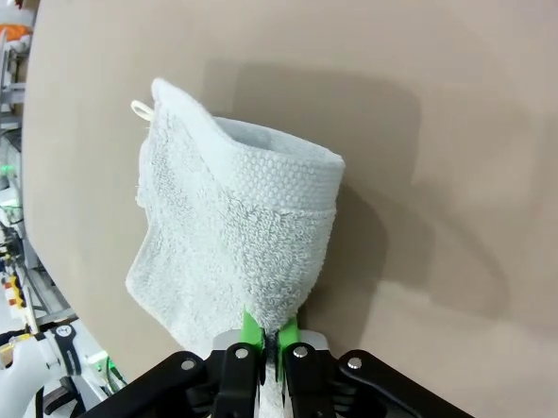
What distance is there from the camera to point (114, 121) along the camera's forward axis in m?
0.30

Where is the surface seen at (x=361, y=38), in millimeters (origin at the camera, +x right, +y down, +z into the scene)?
(40, -83, 149)

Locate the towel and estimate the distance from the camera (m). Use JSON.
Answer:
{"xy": [234, 223], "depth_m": 0.121}

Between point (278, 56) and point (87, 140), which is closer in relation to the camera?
point (278, 56)

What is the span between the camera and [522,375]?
4.78 inches

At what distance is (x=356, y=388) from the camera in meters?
0.09

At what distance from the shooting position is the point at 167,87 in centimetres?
16.6

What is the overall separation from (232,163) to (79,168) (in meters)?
0.35

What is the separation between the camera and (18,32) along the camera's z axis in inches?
124.42

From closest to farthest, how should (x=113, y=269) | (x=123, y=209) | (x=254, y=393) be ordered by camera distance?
(x=254, y=393) < (x=123, y=209) < (x=113, y=269)

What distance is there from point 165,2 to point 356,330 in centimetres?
27.8

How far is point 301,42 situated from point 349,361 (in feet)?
0.51

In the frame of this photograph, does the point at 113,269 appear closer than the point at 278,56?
No

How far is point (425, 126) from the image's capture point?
13.9 cm

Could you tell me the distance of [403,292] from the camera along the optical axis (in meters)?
0.16

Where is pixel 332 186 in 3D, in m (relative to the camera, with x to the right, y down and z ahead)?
(0.019, -0.008, 0.119)

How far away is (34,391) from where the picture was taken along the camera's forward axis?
52.2 cm

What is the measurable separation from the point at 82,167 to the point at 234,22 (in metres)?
0.28
